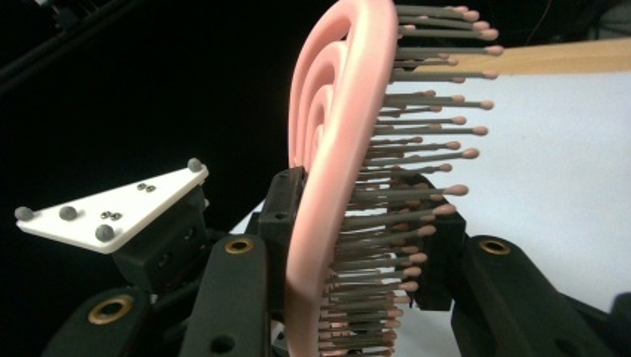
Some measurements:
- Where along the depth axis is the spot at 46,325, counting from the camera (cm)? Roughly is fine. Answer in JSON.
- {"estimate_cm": 80}
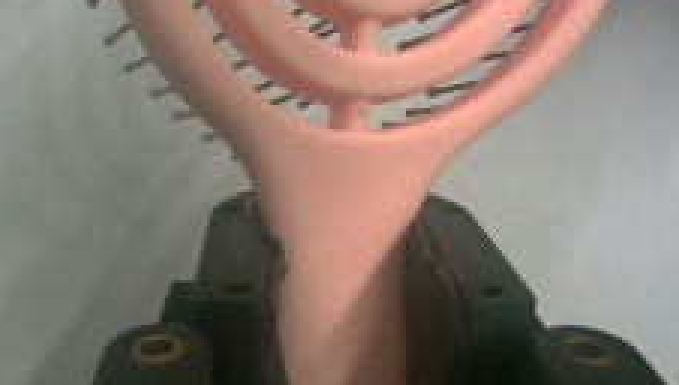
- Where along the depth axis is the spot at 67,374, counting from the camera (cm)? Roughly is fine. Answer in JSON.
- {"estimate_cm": 14}
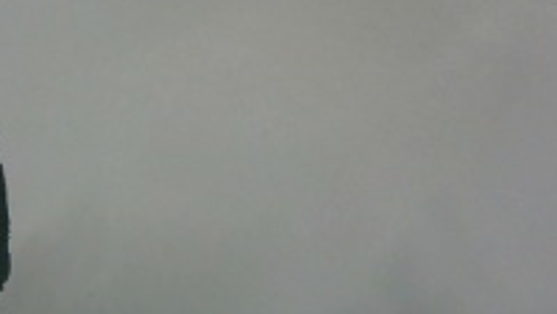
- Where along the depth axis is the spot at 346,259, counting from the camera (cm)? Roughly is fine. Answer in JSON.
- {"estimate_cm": 17}
